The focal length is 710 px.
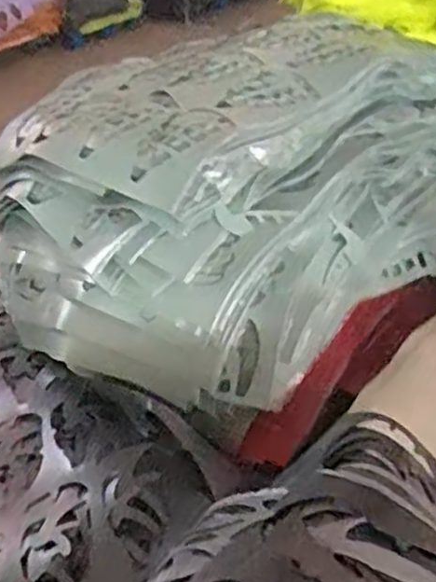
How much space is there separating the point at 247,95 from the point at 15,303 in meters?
0.631

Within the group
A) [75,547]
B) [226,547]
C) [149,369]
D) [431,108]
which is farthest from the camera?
[431,108]

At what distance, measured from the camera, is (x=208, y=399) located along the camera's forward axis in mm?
1157

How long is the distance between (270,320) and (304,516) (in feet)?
1.388

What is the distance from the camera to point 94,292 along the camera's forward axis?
116.5 centimetres

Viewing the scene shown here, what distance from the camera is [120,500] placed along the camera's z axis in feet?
3.602

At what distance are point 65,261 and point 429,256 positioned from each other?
0.711 meters

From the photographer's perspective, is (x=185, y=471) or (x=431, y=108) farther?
(x=431, y=108)

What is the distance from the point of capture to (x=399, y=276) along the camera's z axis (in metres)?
1.348

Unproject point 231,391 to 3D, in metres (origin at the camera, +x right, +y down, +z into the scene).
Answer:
(0.021, 0.158, 1.133)

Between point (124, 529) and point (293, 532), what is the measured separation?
425 mm

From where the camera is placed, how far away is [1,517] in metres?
1.111

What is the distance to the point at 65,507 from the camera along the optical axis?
110.8cm

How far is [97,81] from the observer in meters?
1.443

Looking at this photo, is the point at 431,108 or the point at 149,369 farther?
the point at 431,108

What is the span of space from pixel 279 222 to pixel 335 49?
44.5 centimetres

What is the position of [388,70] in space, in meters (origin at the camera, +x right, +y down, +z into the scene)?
(0.312, -0.406, 1.315)

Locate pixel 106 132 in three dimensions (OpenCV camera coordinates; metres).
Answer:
(-0.185, -0.262, 1.172)

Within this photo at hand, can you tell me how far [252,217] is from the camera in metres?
1.106

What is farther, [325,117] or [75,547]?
[325,117]

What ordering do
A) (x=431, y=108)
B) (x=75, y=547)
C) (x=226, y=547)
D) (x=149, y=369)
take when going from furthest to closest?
(x=431, y=108)
(x=149, y=369)
(x=75, y=547)
(x=226, y=547)

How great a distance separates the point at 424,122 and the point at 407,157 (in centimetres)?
9.7

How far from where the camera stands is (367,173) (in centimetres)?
127.7
